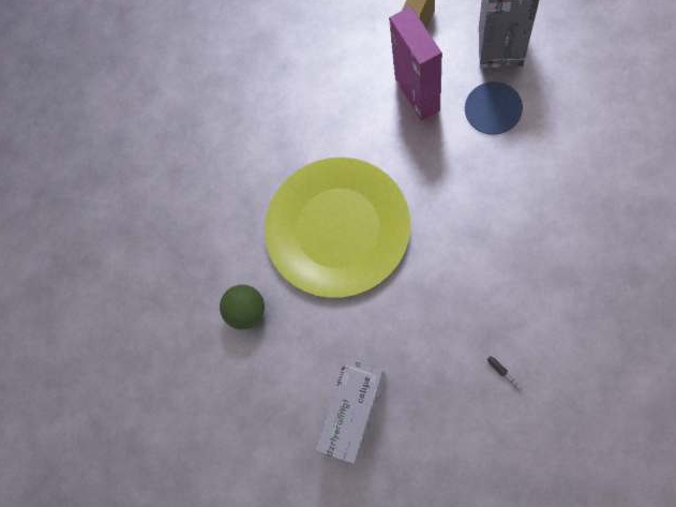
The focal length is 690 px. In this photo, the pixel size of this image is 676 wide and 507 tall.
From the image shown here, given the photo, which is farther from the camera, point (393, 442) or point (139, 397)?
point (139, 397)

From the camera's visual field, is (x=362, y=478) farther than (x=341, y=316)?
No

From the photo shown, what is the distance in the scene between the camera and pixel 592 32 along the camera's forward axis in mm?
1113

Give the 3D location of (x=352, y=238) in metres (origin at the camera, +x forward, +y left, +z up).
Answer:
(1.068, -0.023, 0.023)

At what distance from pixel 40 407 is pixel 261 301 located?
0.39 m

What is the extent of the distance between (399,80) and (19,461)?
0.83m

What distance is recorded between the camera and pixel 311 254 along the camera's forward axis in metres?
1.07

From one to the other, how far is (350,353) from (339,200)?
238 millimetres

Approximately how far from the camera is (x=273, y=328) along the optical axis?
3.445 feet

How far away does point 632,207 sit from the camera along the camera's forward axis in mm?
1030

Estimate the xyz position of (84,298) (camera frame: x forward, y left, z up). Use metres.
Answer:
(1.103, 0.403, -0.072)

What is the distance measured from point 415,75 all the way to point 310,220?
270mm

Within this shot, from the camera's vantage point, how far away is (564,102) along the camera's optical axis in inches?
42.82

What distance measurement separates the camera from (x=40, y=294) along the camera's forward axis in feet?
3.66

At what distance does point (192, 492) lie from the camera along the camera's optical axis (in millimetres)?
1001

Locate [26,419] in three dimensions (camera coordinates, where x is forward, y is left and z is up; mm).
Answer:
(1062, 477, -254)

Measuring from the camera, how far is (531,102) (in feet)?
3.59

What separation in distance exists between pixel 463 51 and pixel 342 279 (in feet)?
1.40

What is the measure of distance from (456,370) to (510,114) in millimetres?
410

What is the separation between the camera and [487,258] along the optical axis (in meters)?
1.04
